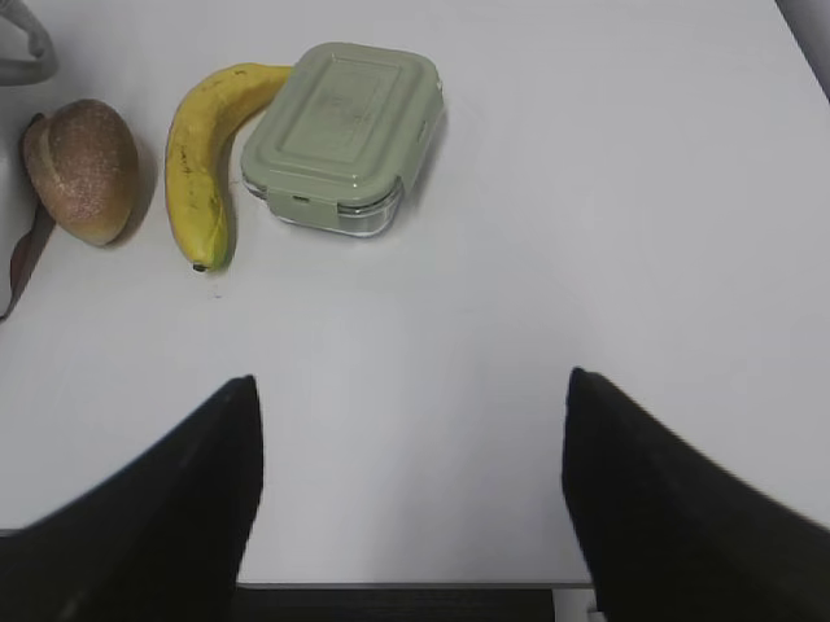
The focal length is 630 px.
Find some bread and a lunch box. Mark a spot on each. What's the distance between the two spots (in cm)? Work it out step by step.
Bread: pixel (84, 170), depth: about 39.9 cm
Lunch box: pixel (344, 136), depth: about 39.5 cm
Offset in the image plane: about 16.3 cm
Depth offset = 39.9 - 39.5 = 0.4 cm
Distance = sqrt(offset in the image plane^2 + depth offset^2) = sqrt(16.3^2 + 0.4^2) = 16.3 cm
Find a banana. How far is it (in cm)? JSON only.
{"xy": [201, 156], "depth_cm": 43.0}
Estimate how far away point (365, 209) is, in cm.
37.9
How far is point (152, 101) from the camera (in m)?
0.51
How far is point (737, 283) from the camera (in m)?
0.39
